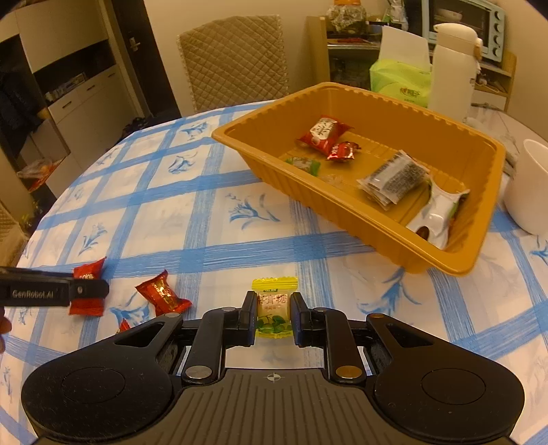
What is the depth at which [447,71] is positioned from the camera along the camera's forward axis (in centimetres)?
22.8

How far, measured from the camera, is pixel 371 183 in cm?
23.2

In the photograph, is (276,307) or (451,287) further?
(451,287)

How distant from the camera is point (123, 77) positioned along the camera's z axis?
214.0 centimetres

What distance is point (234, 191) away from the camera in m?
0.29

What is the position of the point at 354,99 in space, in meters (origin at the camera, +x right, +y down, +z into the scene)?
(0.112, -0.190, 0.307)

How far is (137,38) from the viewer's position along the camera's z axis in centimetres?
194.2

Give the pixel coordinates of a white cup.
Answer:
(527, 185)

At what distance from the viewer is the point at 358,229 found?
203 millimetres

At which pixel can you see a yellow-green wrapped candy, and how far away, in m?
(274, 308), 0.130 m

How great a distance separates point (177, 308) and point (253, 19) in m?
1.06

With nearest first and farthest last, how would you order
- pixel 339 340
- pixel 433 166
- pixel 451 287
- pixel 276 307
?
1. pixel 339 340
2. pixel 276 307
3. pixel 451 287
4. pixel 433 166

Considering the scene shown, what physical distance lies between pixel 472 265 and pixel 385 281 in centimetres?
8.1

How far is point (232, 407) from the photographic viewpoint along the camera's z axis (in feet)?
0.15

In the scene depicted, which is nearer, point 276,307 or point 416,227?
point 276,307

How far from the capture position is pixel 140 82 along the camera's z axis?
7.813 ft

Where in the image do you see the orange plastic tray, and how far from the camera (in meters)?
(456, 267), 0.118 meters

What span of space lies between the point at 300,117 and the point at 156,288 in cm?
27.2

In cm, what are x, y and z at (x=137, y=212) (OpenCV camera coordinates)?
(-17.6, -3.1, 29.9)

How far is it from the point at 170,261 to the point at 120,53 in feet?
10.23
